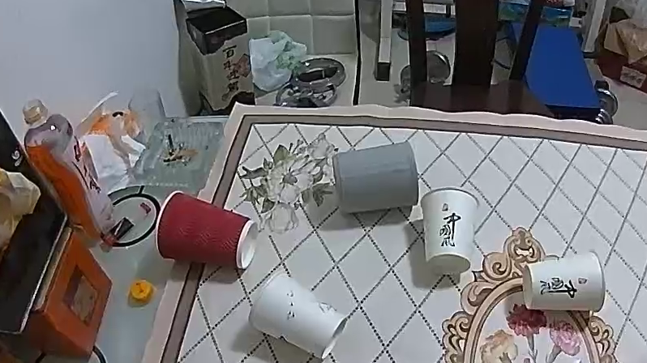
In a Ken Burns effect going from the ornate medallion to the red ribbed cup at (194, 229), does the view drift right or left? Left.
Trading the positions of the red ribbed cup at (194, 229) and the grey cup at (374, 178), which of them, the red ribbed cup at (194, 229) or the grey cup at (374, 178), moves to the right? The red ribbed cup.
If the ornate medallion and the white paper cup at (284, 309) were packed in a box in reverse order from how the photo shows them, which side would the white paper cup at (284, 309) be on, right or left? Right.
